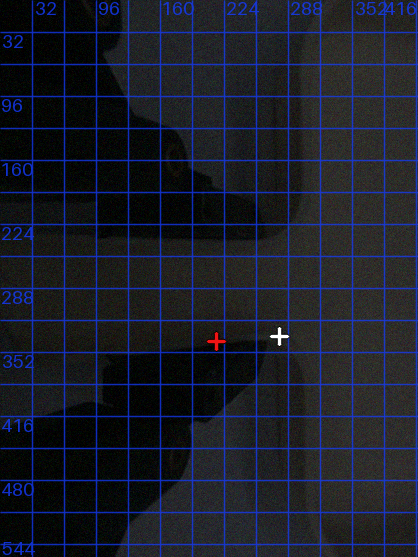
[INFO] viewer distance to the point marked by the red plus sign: 4 inches
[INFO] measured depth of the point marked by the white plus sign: 4 inches
